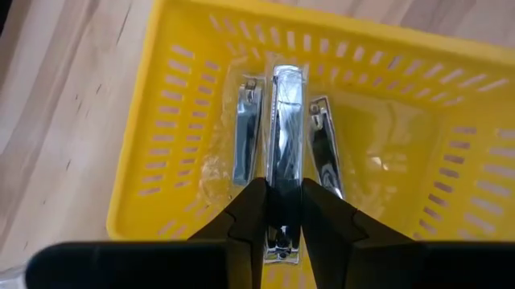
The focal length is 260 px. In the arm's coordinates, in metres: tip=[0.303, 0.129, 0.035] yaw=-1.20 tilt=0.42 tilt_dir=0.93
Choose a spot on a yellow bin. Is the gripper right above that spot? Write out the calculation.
Yellow bin: at (417, 87)
Where the gripper would land: (283, 192)
Error right in the image ≈ 0.056 m
Error up in the image ≈ 0.046 m
Image right, in the arm's axes = (cos(yaw), sin(yaw)) = (cos(-1.20), sin(-1.20)) = (0.362, -0.932)
Image up, in the arm's axes = (-sin(yaw), cos(yaw)) = (0.932, 0.362)
Move = error right × image right + error up × image up = 0.056 × (0.362, -0.932) + 0.046 × (0.932, 0.362) = (0.063, -0.036) m
Target = tip + move = (0.303, 0.129) + (0.063, -0.036) = (0.366, 0.093) m
Distance to move = √(0.063² + (-0.036)²) = 0.073 m
Lined up (within 0.02 m)? 0.073 ≥ 0.02, so no
